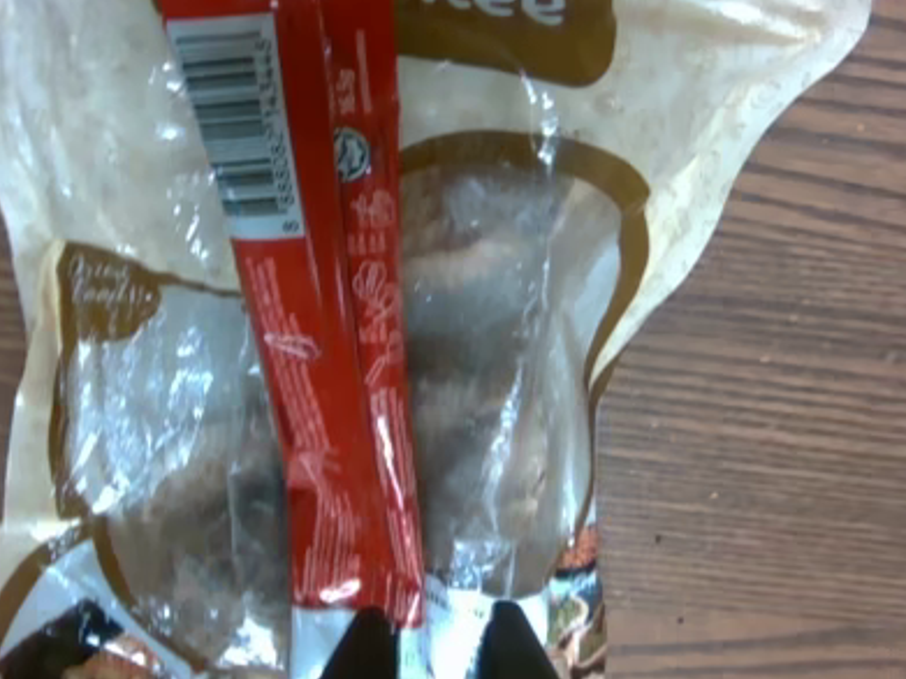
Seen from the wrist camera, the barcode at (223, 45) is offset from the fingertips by 2.9 centimetres to the left.
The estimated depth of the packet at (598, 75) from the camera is 11.6 centimetres.
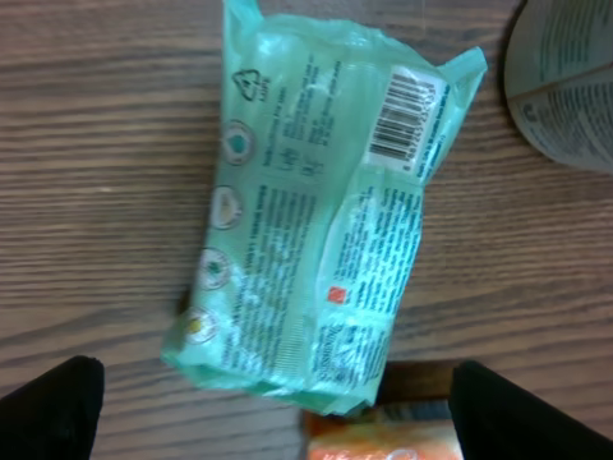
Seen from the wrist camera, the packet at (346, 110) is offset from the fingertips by 2.0 centimetres to the right.
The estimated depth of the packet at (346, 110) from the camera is 12.1 centimetres.
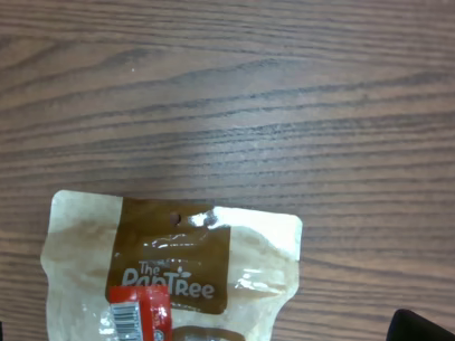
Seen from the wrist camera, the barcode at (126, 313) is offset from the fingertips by 3.4 centimetres to the left.
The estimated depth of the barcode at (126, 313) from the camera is 20.2 centimetres.
